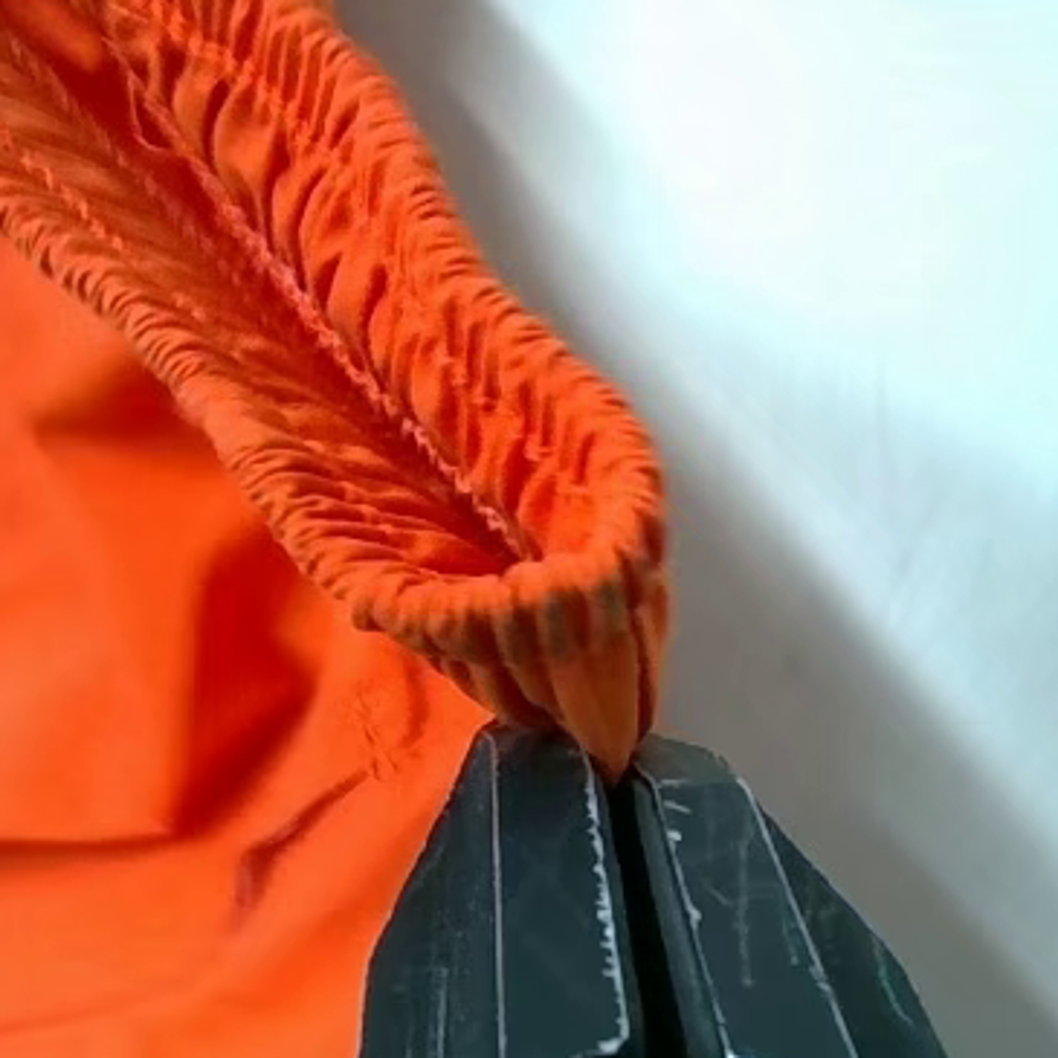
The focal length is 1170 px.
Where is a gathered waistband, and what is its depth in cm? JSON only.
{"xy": [372, 389], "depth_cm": 10.5}
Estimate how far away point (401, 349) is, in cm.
10.2
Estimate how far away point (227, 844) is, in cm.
14.6
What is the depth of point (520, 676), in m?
0.08
